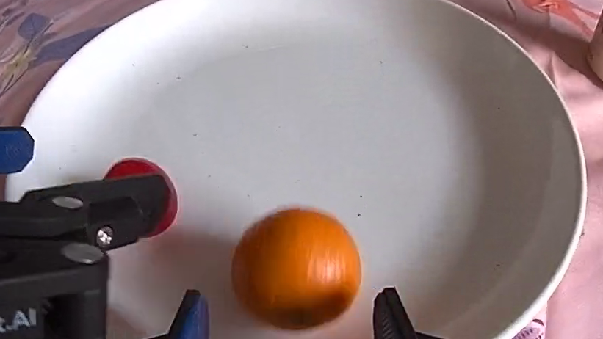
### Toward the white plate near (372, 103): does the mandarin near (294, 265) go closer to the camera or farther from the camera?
Farther.

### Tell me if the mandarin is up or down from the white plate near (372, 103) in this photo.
Down.

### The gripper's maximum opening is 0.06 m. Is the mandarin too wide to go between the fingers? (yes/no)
No.

